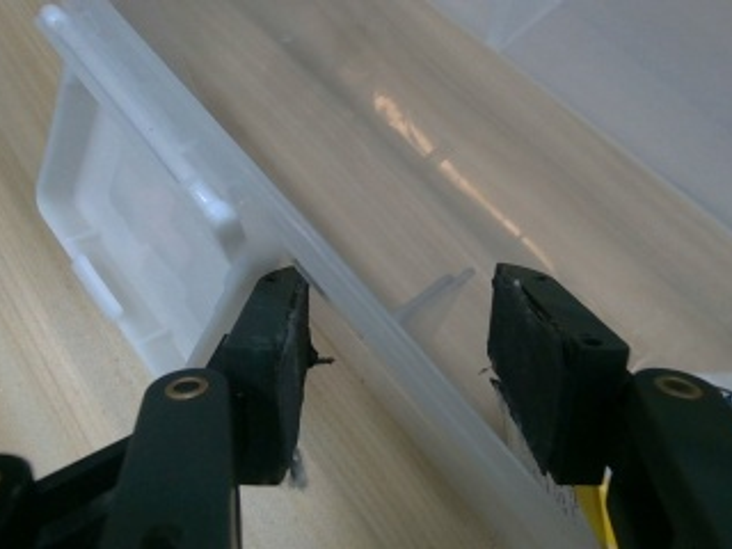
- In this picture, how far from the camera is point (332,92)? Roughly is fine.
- Maybe 209mm.
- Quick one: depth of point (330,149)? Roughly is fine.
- About 199mm from the camera.
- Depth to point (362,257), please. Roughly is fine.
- Somewhere near 184mm.
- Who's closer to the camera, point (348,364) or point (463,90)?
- Point (348,364), it seems.
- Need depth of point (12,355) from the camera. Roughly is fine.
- I'd say 170mm.
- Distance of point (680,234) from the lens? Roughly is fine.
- Close to 188mm.
